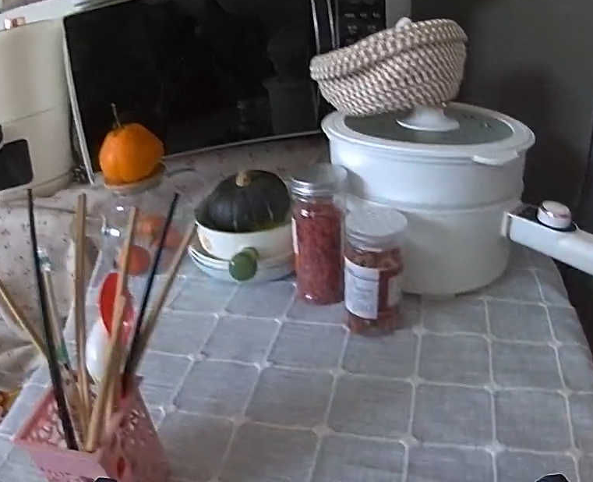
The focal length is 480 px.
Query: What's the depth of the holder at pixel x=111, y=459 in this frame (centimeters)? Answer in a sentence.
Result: In camera coordinates, the holder at pixel x=111, y=459 has a depth of 26.6 cm.
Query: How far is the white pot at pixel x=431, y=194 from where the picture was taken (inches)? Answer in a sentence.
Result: The distance between the lens and the white pot at pixel x=431, y=194 is 17.5 in.
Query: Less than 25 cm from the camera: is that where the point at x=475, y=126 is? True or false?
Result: False
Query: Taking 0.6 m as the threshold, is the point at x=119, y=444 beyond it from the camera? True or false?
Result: False
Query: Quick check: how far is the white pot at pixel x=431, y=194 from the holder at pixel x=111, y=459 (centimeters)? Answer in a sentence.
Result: The 3D distance between the white pot at pixel x=431, y=194 and the holder at pixel x=111, y=459 comes to 35.4 cm.
